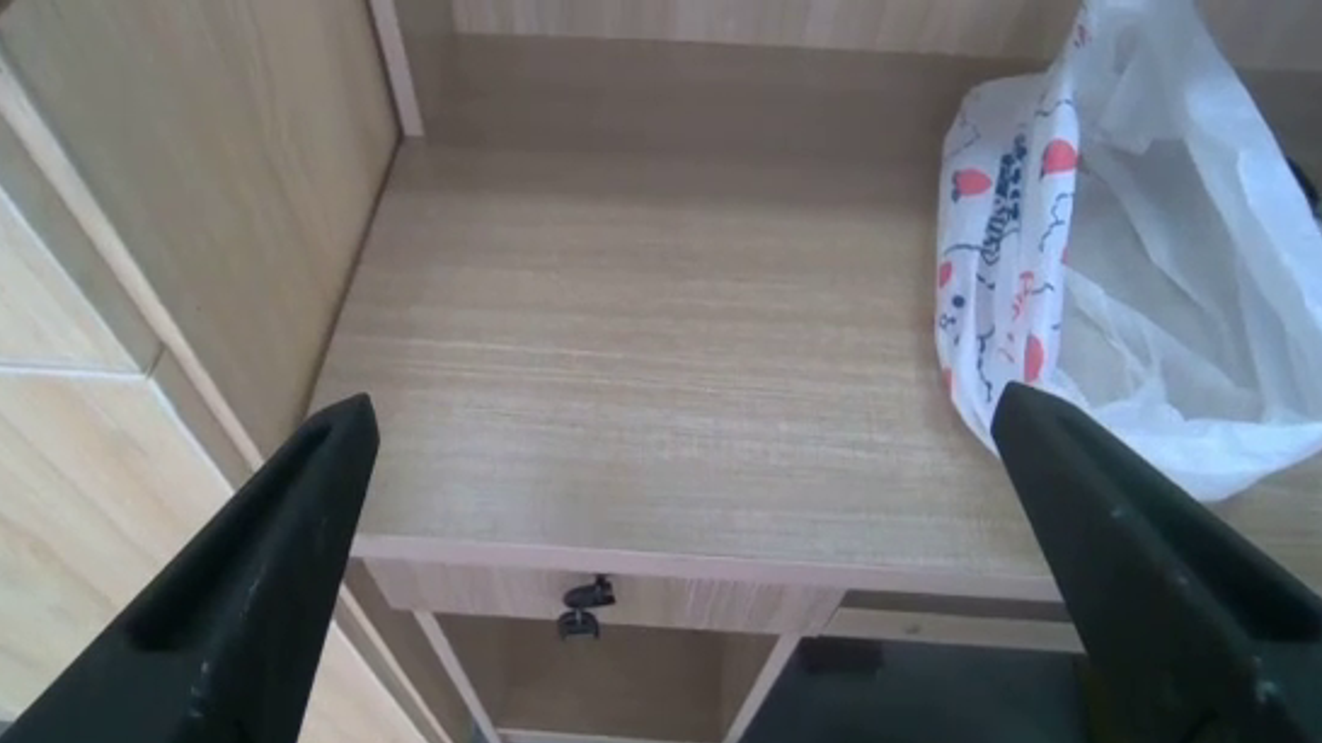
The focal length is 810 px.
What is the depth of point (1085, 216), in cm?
52.3
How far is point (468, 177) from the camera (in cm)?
54.7
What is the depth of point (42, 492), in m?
0.41
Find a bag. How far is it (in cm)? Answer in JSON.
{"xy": [1117, 267], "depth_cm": 49.9}
